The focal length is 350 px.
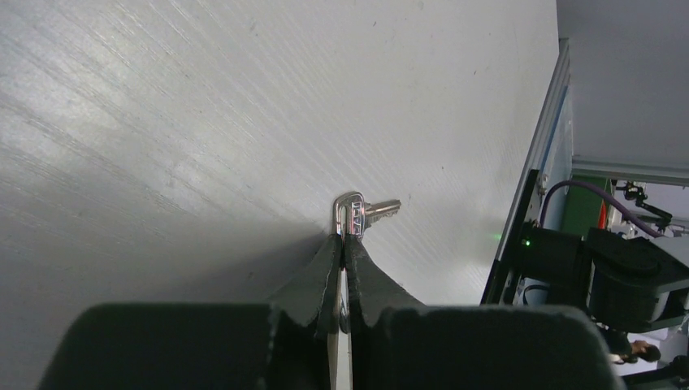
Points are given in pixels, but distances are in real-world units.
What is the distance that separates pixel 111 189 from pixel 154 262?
23mm

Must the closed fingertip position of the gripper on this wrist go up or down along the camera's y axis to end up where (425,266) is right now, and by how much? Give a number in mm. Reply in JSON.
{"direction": "down", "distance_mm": 25}

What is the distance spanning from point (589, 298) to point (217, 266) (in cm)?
39.6

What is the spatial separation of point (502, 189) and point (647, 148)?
45.6 cm

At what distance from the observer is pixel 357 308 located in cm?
7.5

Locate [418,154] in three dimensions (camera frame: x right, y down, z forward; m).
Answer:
(0.039, -0.025, 0.198)

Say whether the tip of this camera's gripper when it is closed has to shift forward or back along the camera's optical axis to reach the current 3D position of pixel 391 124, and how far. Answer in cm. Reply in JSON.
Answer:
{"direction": "forward", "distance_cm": 2.4}

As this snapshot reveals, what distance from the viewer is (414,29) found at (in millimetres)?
178

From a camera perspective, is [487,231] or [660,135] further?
[660,135]

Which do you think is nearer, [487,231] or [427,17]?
[427,17]

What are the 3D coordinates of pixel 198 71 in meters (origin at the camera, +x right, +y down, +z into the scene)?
(-0.042, -0.035, 0.098)

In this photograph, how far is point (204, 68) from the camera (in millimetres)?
99

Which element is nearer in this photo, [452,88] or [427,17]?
[427,17]

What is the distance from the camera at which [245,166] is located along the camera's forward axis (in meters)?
0.114

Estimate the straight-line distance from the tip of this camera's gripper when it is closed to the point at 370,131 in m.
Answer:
0.052

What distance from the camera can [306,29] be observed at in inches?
4.92

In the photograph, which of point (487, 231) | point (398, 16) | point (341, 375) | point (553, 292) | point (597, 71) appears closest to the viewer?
point (341, 375)

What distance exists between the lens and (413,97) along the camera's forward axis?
18.6 cm

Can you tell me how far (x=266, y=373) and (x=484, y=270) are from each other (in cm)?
33.0

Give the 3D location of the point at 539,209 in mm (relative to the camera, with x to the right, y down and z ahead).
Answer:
(253, 14, 464)

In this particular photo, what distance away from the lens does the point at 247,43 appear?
108 mm

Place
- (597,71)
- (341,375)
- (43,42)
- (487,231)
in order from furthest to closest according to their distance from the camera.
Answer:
(597,71), (487,231), (341,375), (43,42)

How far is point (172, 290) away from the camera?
100 mm

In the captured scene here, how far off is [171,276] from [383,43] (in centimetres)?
12.9

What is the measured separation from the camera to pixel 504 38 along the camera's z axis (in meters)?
0.278

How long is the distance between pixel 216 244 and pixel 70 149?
0.046 meters

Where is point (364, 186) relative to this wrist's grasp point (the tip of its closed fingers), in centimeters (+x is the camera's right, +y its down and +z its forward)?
(0.9, -2.4, 1.5)
